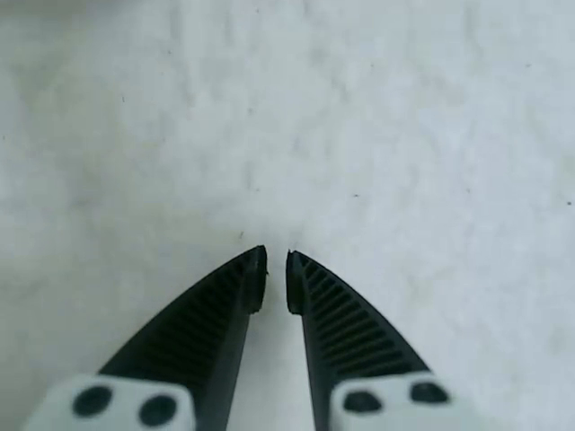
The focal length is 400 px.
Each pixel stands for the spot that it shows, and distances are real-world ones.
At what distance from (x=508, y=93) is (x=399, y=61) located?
4.1cm

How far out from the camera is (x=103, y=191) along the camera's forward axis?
0.144 meters

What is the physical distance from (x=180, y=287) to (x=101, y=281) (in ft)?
0.091

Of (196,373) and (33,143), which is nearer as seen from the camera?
(196,373)

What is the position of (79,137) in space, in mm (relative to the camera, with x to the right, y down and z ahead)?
(-77, -28, 145)

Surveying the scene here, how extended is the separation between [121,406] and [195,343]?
2.5cm

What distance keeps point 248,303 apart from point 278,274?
1.10 inches

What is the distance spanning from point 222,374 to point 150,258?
64mm

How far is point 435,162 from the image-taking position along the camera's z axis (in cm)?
14.5

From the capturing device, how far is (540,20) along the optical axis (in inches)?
5.88

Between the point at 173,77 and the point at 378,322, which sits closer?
the point at 378,322

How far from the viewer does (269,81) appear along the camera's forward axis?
5.79 inches

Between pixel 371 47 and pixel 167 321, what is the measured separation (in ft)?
0.382

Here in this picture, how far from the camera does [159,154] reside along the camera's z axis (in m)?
0.145

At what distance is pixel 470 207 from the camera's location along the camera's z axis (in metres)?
0.144

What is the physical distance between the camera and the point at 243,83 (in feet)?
0.482

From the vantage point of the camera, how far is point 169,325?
0.098 meters

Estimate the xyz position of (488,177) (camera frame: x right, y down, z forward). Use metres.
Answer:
(0.069, -0.014, 0.145)

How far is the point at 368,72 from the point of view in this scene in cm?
14.8

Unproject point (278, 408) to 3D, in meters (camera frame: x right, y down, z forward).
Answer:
(-0.006, 0.065, 0.138)

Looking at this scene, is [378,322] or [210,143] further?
[210,143]
